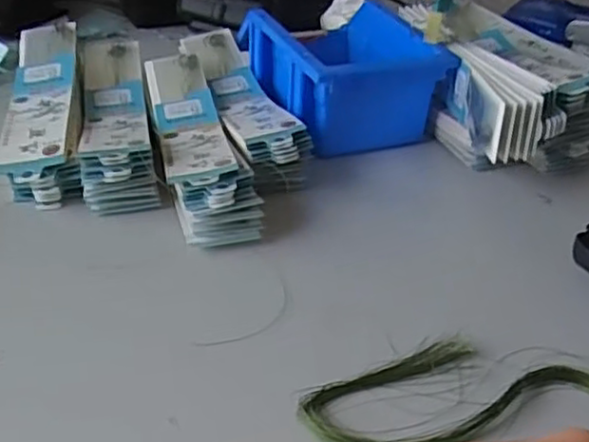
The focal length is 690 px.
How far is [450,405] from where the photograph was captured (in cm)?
35.3

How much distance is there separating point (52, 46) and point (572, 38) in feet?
1.769

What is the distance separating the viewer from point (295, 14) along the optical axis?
30.04 inches

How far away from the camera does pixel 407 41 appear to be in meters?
0.576

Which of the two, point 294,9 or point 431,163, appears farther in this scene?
point 294,9

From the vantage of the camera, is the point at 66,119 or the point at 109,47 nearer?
the point at 66,119

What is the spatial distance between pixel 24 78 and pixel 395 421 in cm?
39.3

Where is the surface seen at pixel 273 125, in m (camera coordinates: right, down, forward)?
(-0.015, -0.068, 0.504)

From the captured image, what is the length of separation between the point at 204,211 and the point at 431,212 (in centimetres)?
17.3

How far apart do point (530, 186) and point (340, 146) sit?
0.497 feet

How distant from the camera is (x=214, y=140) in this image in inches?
19.78

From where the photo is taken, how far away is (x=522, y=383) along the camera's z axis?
361 mm

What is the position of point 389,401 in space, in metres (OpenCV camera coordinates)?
(0.050, 0.094, 0.356)

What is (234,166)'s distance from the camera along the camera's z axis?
45.3 centimetres

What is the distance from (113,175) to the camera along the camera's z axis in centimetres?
45.2

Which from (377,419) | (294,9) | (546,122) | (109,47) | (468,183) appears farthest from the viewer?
(294,9)

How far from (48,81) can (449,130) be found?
0.318 metres

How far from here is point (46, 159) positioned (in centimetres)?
46.6

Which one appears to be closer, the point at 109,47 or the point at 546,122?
the point at 546,122

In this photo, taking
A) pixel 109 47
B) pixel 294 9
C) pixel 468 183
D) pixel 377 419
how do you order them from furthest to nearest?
pixel 294 9 → pixel 109 47 → pixel 468 183 → pixel 377 419

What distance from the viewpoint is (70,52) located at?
0.565 meters

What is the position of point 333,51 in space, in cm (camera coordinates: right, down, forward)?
(3.8, -16.0, 66.4)

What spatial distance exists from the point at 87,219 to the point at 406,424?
0.255m
